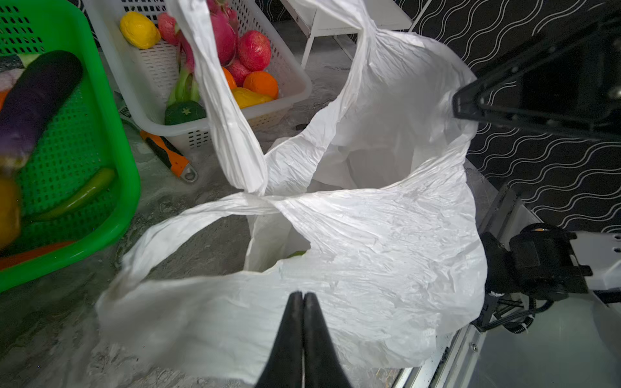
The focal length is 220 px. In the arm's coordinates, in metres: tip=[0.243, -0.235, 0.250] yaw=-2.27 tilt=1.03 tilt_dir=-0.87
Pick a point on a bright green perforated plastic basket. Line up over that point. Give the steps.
Bright green perforated plastic basket: at (129, 188)
Going straight down, the gripper lands at: (254, 316)
Error right in the image ≈ -0.148 m
Error up in the image ≈ 0.107 m
Image right, in the arm's axes = (cos(yaw), sin(yaw)) = (cos(-2.27), sin(-2.27)) = (-0.644, -0.765)
Image up, in the arm's axes = (-sin(yaw), cos(yaw)) = (0.765, -0.644)
Move = error right × image right + error up × image up = -0.148 × (-0.644, -0.765) + 0.107 × (0.765, -0.644) = (0.177, 0.044) m
New position = tip + move = (0.243, -0.235) + (0.177, 0.044) = (0.420, -0.191) m
Distance to move = √(0.177² + 0.044²) = 0.182 m
Already lined up (within 0.02 m)? 0.182 ≥ 0.02, so no
